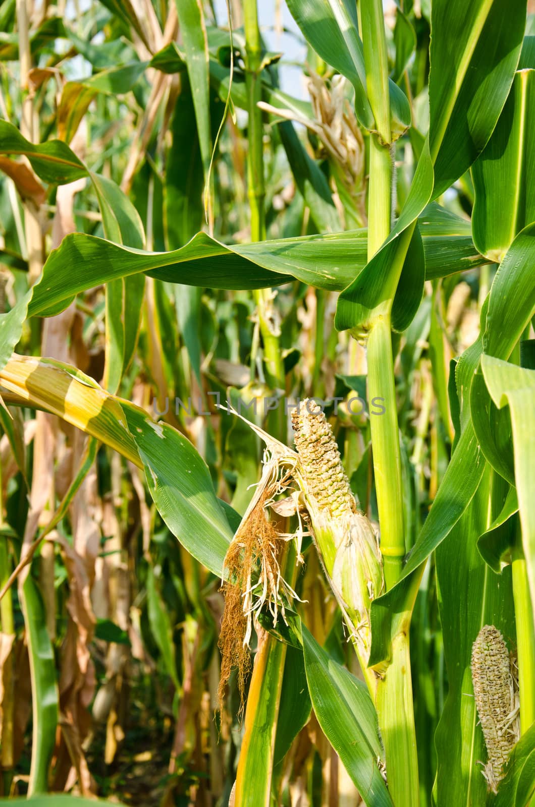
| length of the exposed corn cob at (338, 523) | 198 mm |
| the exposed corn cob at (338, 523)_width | 39 mm |
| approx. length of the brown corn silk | 191 mm |
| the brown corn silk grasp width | 41 mm |
